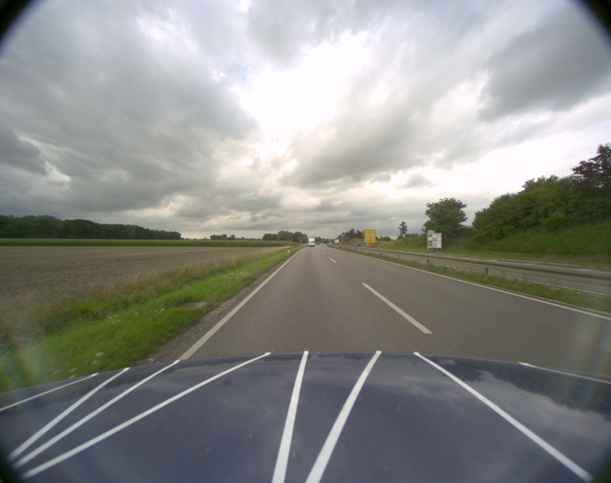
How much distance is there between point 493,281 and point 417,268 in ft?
14.1

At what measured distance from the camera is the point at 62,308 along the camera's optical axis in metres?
5.34

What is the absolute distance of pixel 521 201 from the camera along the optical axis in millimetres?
27882

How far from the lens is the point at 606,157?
2167cm

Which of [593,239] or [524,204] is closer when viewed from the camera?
[593,239]

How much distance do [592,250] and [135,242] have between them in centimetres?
8539

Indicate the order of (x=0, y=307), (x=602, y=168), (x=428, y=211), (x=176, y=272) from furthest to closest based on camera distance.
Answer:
1. (x=428, y=211)
2. (x=602, y=168)
3. (x=176, y=272)
4. (x=0, y=307)

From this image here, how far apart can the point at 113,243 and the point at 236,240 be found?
33.2m

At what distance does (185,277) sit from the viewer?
9.80 meters

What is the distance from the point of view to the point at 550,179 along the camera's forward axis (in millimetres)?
31442

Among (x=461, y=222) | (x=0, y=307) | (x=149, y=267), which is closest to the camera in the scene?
(x=0, y=307)

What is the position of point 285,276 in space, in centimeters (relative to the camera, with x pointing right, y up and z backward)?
(-103, -156, -1024)

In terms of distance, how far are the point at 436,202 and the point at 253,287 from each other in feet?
133

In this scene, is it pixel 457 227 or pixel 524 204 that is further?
pixel 457 227

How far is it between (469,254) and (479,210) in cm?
670

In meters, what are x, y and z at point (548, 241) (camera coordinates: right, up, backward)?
(25.34, 0.23, -22.50)

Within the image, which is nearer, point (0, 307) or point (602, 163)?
point (0, 307)

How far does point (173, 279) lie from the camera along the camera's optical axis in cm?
930

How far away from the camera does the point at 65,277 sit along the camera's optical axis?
826 centimetres

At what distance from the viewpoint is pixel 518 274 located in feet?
21.5

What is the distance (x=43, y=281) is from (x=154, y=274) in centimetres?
325

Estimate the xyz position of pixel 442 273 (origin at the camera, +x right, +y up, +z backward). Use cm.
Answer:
(688, -151, -1088)

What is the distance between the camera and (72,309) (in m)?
5.62
